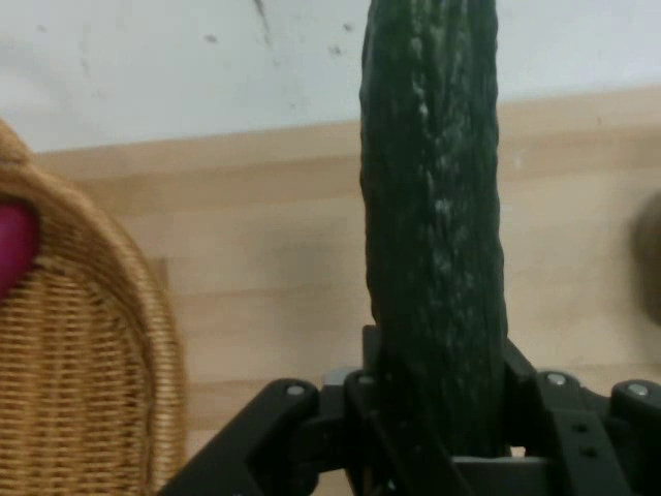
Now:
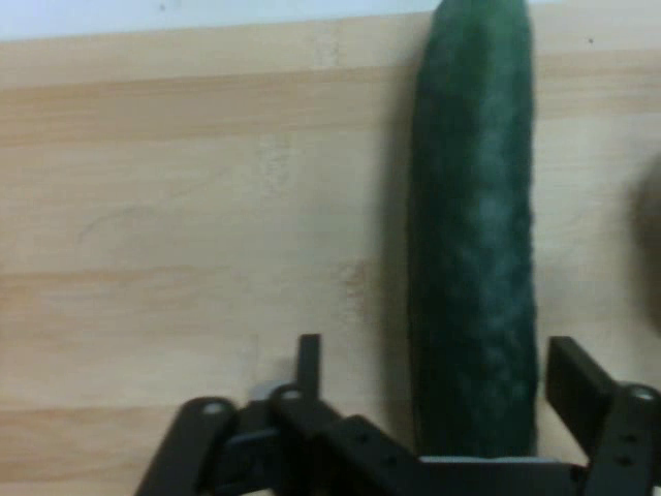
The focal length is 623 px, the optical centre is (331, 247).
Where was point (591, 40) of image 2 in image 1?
[599, 120]
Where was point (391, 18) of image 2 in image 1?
hidden
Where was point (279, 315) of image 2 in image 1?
hidden
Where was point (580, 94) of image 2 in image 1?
[592, 158]
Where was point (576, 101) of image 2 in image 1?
[589, 163]
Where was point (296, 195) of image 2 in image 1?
hidden
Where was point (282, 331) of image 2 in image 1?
hidden
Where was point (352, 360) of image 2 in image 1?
hidden
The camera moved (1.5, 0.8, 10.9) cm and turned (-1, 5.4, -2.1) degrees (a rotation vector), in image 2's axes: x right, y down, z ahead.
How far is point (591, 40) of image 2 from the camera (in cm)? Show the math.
Match in image 1: (599, 120)
Lens distortion: small
Corrected for the turn = (599, 120) rotated by (1, -5.4, 2.1) degrees = (537, 122)
Shift in y = 122 - 40 = 82 px
Pixels from centre = 122 - 247 = -125 px
Depth = (focal length × move down - pixels from centre × move ahead) / shift = (623 × 0.8 - (-125) × 10.9) / 82 = (498.4 - (-1362.5)) / 82 = 1860.9 / 82 = 22.7 cm
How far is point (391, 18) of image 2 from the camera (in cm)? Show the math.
Match in image 1: hidden, so can't triangulate
Estimated depth ≈ 23.8 cm
